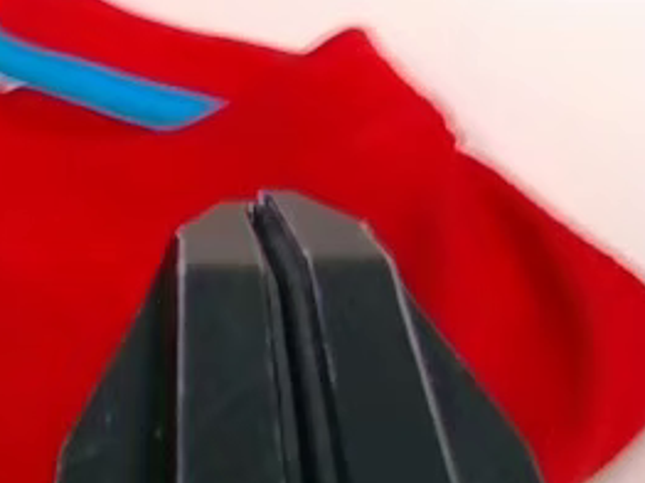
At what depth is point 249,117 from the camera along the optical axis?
0.185 metres

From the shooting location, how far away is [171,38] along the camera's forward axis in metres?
0.210

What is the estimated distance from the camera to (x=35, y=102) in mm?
197

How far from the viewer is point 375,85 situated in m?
0.186

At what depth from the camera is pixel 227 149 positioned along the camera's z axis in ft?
0.592

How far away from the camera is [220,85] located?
0.644ft

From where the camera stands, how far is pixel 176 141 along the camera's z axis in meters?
0.184

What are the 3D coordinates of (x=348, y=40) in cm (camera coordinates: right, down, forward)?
(0.5, -4.1, 19.7)

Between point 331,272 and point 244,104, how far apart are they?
0.119 m

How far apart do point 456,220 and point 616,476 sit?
47 millimetres

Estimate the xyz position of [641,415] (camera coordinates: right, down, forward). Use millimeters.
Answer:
(45, 24, 146)

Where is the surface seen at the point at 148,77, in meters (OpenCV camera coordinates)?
(-0.036, -0.034, 0.200)

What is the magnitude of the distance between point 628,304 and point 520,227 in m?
0.021

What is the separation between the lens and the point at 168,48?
208 mm

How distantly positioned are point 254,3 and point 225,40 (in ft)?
0.082

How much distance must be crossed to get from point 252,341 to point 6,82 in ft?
0.505

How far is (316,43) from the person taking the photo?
20.0cm
